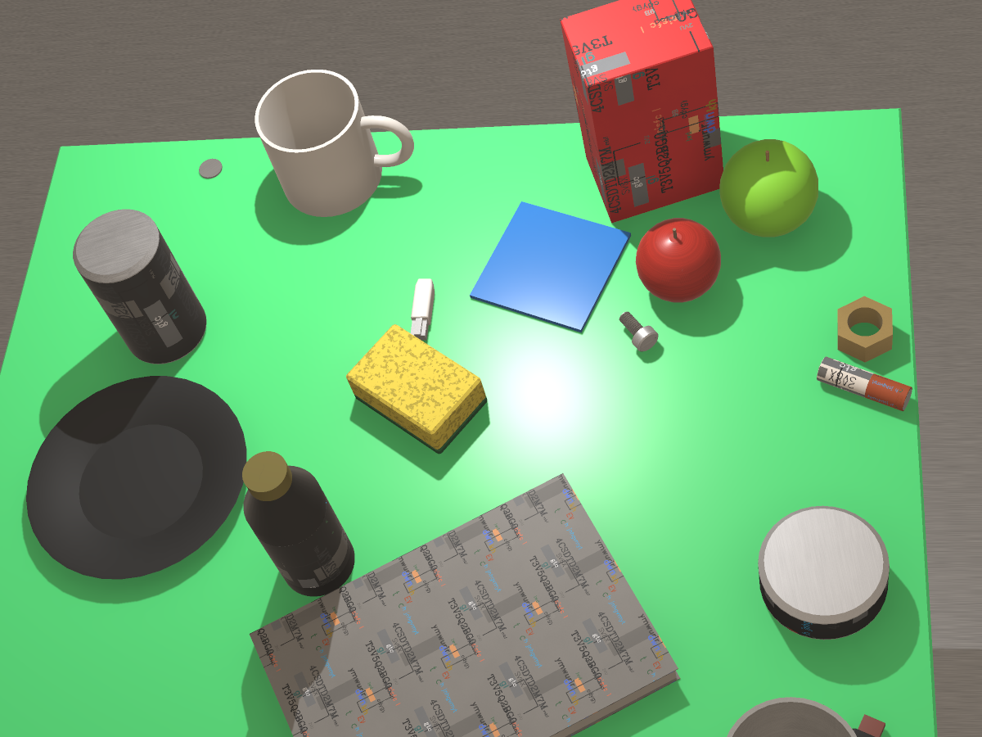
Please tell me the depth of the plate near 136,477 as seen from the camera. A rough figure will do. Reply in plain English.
1.3 m from the camera.
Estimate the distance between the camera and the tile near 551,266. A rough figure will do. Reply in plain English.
That's 1.3 m.
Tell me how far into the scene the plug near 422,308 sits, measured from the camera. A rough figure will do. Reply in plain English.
The plug near 422,308 sits about 1.3 m away.
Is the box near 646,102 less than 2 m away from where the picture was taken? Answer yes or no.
Yes.
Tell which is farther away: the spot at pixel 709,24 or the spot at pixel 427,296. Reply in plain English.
The farther one is the spot at pixel 709,24.
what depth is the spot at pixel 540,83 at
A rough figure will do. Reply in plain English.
Around 2.6 m.
